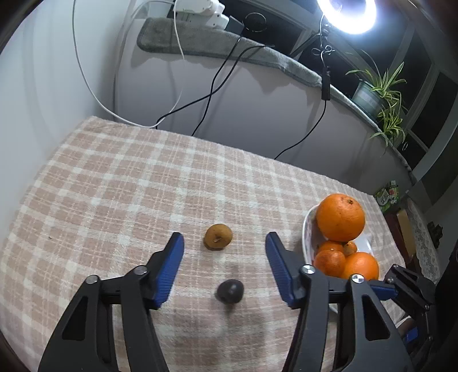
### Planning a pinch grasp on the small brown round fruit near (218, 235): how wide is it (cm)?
3 centimetres

